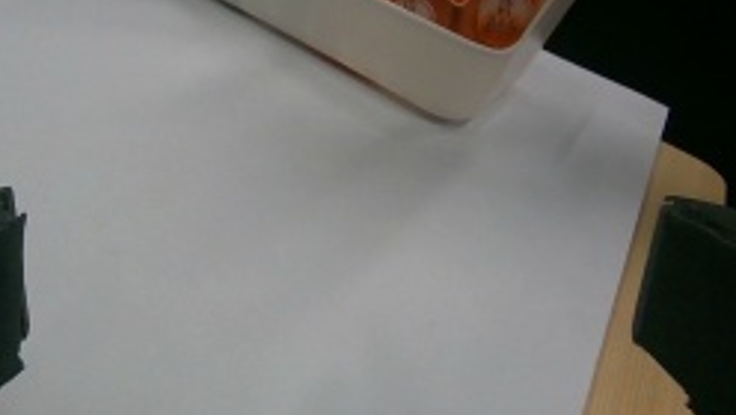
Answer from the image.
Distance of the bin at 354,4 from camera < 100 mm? No.
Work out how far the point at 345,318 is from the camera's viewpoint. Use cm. About 23.0 cm.
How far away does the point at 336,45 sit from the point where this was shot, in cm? The depth is 37.6 cm.
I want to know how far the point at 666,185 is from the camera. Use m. Depth: 0.449 m.
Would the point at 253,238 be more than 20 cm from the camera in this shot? Yes.
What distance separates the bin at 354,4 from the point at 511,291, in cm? I get 17.8 cm.
